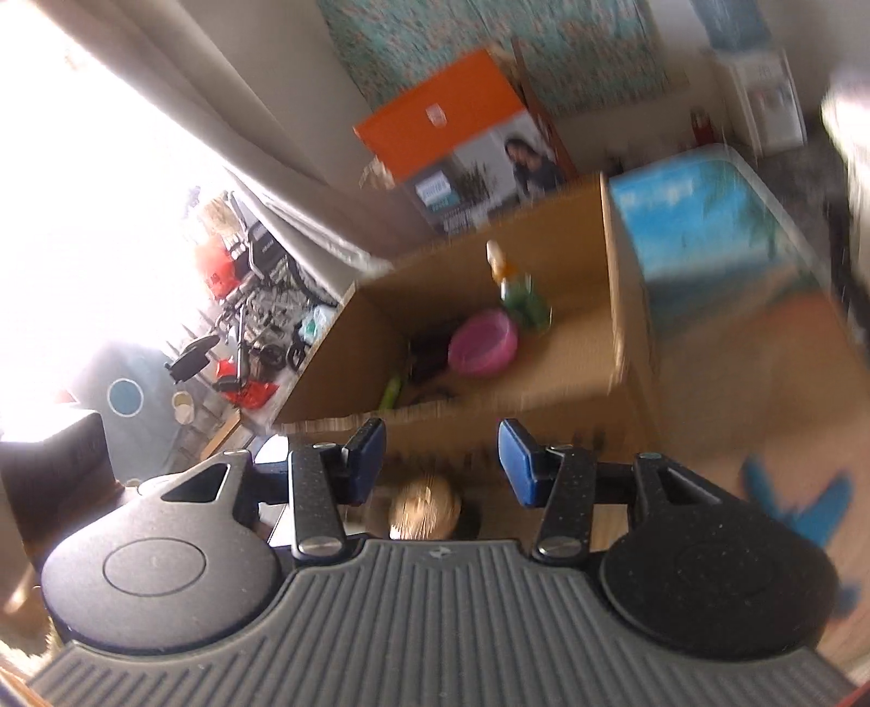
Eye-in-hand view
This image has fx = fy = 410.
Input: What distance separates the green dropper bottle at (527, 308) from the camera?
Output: Around 39.4 cm.
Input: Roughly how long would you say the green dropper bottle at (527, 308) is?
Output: About 10.5 cm, I think.
